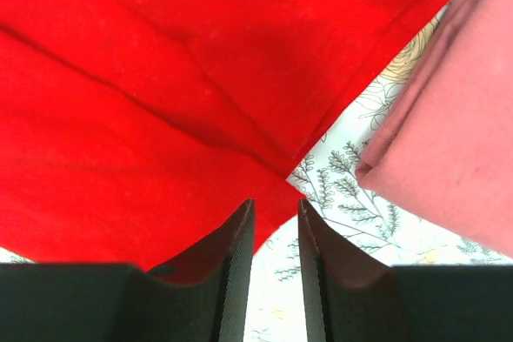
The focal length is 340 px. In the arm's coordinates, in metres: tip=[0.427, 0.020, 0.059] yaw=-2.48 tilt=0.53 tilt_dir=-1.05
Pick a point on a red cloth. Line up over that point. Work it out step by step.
Red cloth: at (170, 82)
Going straight down, the gripper lands at: (270, 171)
Offset right in the picture ≈ -0.049 m
Offset up in the picture ≈ 0.049 m
Picture right, in the arm's axes = (cos(yaw), sin(yaw)) = (cos(-2.48), sin(-2.48)) = (-0.789, -0.614)
Picture up, in the arm's axes = (-sin(yaw), cos(yaw)) = (0.614, -0.789)
Move = offset right · picture right + offset up · picture up = -0.049 · (-0.789, -0.614) + 0.049 · (0.614, -0.789) = (0.069, -0.009) m
New position = tip + move = (0.427, 0.020) + (0.069, -0.009) = (0.496, 0.011) m
Distance to move = √(0.069² + (-0.009)²) = 0.070 m
Lined up already (within 0.02 m)? 0.070 ≥ 0.02, so no
